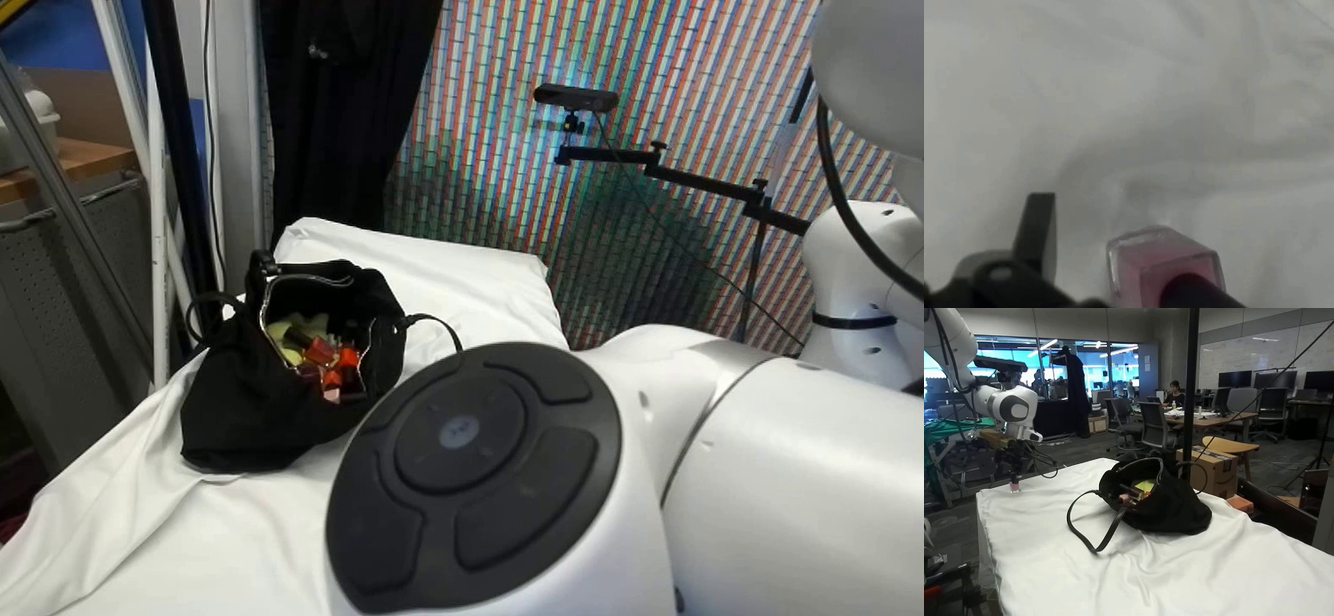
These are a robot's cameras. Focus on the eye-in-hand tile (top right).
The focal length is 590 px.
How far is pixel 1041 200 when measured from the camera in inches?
5.89

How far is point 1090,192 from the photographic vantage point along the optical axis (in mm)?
218

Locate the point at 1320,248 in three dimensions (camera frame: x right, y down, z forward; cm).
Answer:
(7.7, 3.8, 24.4)

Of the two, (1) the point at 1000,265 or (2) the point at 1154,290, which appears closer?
(1) the point at 1000,265

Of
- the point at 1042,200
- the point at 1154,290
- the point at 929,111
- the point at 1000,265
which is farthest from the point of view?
the point at 929,111

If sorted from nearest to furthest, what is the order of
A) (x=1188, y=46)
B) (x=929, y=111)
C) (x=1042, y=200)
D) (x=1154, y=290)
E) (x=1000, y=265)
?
(x=1000, y=265) < (x=1042, y=200) < (x=1154, y=290) < (x=929, y=111) < (x=1188, y=46)

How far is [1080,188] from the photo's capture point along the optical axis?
8.55 inches

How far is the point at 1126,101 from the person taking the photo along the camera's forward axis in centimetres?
21.9

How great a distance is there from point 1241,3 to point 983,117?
10.6 cm

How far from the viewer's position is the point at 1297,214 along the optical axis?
23.9 cm

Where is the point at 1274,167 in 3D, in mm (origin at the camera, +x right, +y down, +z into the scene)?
(56, 5, 232)

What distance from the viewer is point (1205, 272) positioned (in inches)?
7.26

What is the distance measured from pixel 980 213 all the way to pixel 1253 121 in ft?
0.355

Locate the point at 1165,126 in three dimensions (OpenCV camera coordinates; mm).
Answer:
(14, -11, 223)

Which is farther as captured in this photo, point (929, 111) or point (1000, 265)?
point (929, 111)

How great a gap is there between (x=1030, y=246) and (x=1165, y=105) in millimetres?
108

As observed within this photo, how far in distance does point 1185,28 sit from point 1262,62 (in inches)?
1.30

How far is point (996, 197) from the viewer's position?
210 mm

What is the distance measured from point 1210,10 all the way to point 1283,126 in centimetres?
5.3

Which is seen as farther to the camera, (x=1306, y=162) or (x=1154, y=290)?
(x=1306, y=162)

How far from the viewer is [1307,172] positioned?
0.235 m

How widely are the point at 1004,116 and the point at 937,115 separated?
0.075 ft

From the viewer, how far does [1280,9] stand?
0.748 feet
